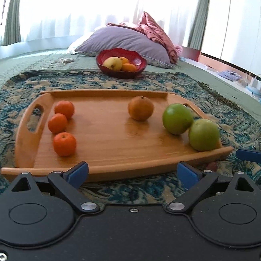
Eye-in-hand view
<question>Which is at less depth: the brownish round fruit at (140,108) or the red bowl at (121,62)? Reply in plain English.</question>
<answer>Out of the brownish round fruit at (140,108) and the red bowl at (121,62), closest to the camera is the brownish round fruit.</answer>
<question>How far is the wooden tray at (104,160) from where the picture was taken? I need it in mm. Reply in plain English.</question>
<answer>The distance between the camera and the wooden tray at (104,160) comes out to 211 mm.</answer>
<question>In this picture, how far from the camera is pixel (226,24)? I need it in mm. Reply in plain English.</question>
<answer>The distance from the camera to pixel (226,24) is 994 mm.</answer>
